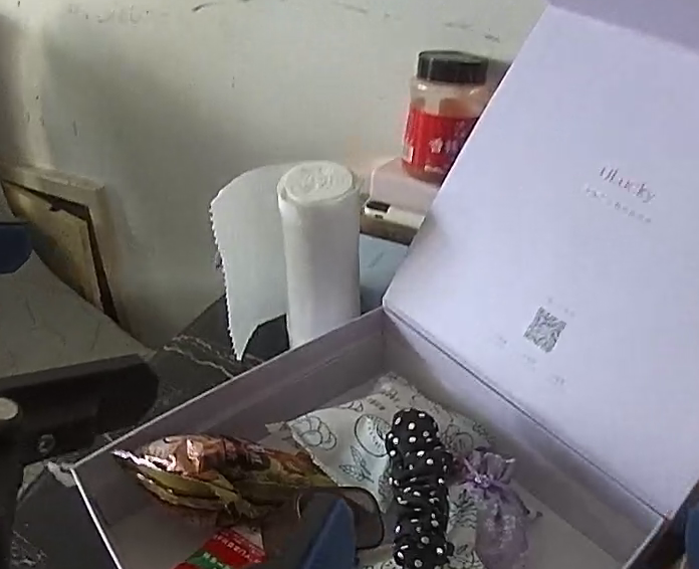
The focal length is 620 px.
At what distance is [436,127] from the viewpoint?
504 mm

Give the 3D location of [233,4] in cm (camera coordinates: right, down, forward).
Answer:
(-14.4, -30.5, 62.9)

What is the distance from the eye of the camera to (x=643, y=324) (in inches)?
11.21

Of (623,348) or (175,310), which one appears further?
(175,310)

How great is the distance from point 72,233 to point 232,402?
29.51 inches

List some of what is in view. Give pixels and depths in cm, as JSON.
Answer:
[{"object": "lilac sachet bag", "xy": [497, 520], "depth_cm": 29.4}, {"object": "polka-dot scrunchie", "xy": [419, 500], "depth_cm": 25.7}, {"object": "brown foil packet", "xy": [211, 464], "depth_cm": 30.3}]

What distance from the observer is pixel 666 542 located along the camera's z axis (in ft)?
0.89

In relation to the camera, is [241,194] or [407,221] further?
[407,221]

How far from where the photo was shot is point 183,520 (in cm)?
34.1

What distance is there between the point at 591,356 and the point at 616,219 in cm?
7.5

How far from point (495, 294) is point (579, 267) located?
2.13 inches

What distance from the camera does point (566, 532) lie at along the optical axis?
31.9 cm

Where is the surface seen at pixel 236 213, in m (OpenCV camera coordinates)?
(-0.075, -0.046, 0.400)

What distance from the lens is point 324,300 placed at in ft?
1.37

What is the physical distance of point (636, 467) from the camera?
0.906 ft

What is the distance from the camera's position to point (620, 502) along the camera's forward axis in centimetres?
28.3

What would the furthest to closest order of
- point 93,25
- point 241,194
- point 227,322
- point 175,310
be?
point 175,310 → point 93,25 → point 227,322 → point 241,194

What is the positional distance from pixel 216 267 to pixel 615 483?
0.67 metres
